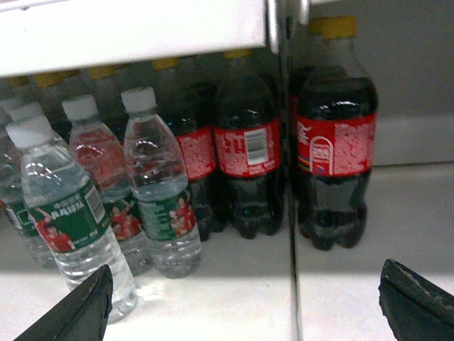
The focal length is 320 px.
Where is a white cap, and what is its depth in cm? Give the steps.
Location: (140, 98)
Endpoints: (123, 103), (154, 95)
Apparent size = √((154 - 123)² + (103 - 95)²) = 32 px
True size ≈ 3.1 cm
Depth = focal length · true size / apparent size = 320 · 3.1 / 32 = 31.0 cm
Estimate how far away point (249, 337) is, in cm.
31.6
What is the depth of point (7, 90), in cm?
42.3
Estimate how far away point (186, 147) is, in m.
0.373
